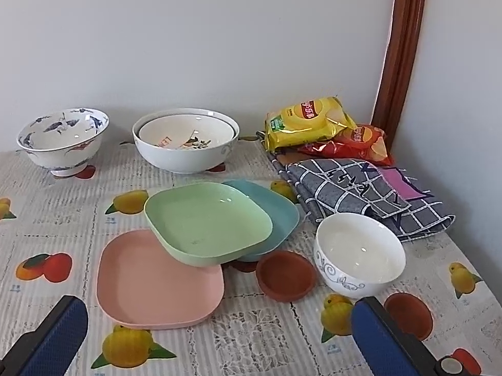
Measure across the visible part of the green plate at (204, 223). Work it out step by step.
Real size ≈ 13.7 cm
Edge pixels: (157, 236), (261, 208)
Size in pixels = √((261 - 157)² + (236 - 208)²) = 108 px
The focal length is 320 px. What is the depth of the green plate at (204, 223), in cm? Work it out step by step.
Distance from the camera = focal length × real size / size in pixels = 320 × 13.7 / 108 = 40.6 cm
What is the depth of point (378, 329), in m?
0.09
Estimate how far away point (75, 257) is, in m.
0.39
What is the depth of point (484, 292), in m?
0.36
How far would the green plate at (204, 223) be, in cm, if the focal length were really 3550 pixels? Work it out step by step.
Distance from the camera = focal length × real size / size in pixels = 3550 × 13.7 / 108 = 450.3 cm
